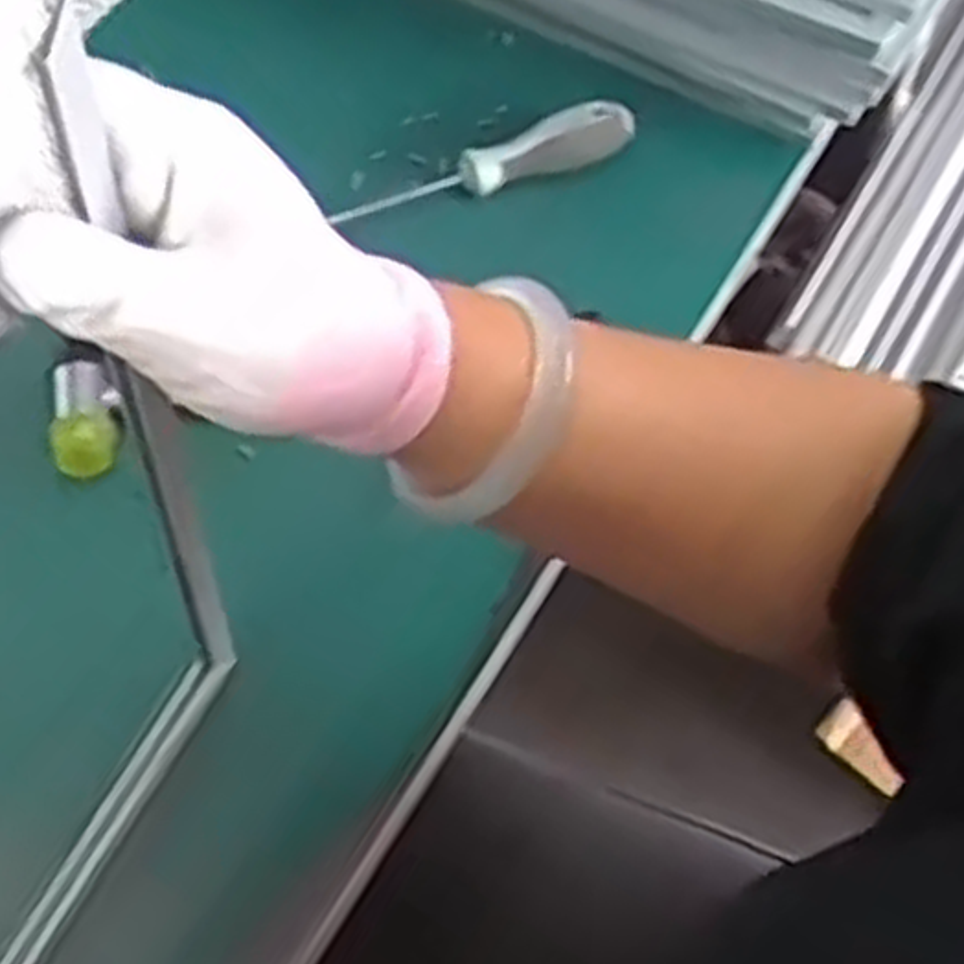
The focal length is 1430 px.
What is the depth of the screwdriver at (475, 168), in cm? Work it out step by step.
Opposite edges: (339, 226), (631, 110)
Real size across the view ≈ 15.5 cm
Apparent size = sqrt((631 - 339)^2 + (226 - 110)^2) = 314 px
Depth = focal length * real size / apparent size = 1430 * 15.5 / 314 = 70.6 cm
